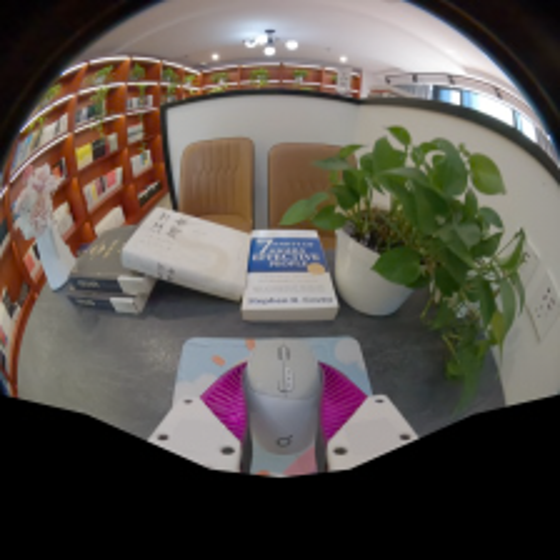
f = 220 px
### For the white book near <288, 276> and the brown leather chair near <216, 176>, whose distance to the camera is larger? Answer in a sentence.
Of the white book near <288, 276> and the brown leather chair near <216, 176>, the one sitting further away is the brown leather chair.

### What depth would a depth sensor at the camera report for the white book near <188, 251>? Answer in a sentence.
The white book near <188, 251> sits 13.0 inches from the camera.

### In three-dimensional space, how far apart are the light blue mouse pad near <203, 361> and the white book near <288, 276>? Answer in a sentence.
The distance from the light blue mouse pad near <203, 361> to the white book near <288, 276> is 7.3 inches.

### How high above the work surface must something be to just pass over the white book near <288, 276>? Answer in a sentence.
Measured up from the work surface, the highest point of the white book near <288, 276> is at 1.2 inches.

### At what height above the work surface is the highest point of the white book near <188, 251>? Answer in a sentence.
The top of the white book near <188, 251> is 4.2 inches above the work surface.

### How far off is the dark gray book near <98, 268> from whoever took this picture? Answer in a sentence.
The dark gray book near <98, 268> sits 12.0 inches from the camera.

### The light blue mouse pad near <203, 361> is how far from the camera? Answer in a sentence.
The camera is separated from the light blue mouse pad near <203, 361> by 10.6 inches.

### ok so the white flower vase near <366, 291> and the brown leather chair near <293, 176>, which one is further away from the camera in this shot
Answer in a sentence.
Between the white flower vase near <366, 291> and the brown leather chair near <293, 176>, the more distant from the lens is the brown leather chair.

